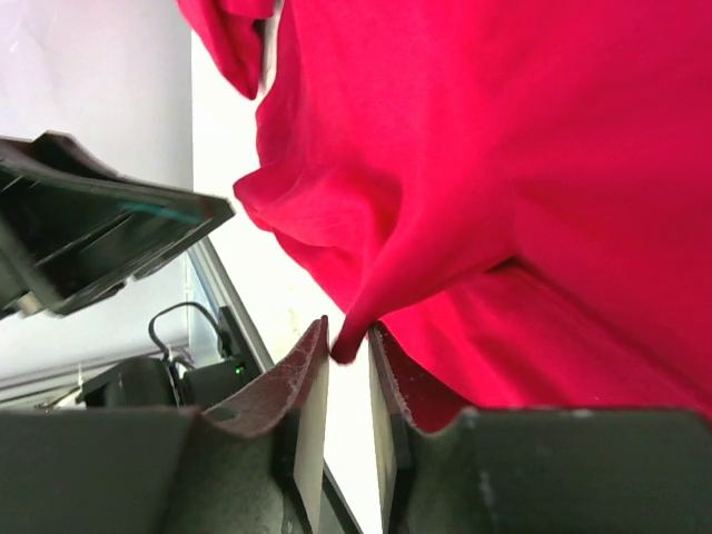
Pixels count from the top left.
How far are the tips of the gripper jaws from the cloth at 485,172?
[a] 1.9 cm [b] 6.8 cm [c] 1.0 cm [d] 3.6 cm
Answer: b
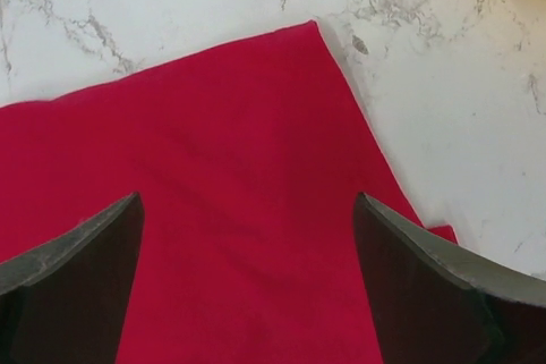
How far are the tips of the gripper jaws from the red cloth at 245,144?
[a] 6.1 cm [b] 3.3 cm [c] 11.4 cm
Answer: c
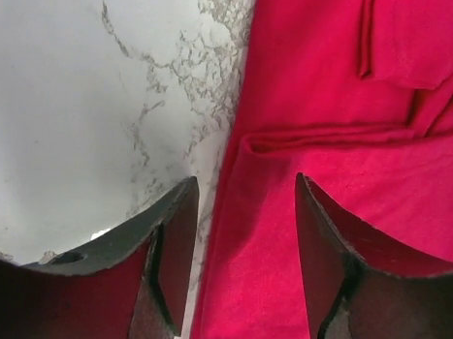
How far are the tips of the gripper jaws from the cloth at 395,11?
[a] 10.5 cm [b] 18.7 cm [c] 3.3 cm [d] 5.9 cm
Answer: a
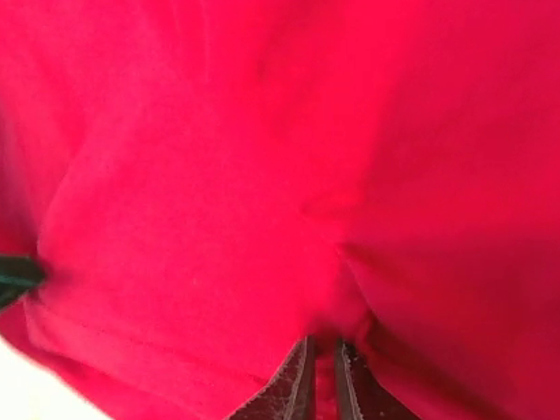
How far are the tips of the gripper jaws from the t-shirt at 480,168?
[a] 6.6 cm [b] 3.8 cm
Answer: a
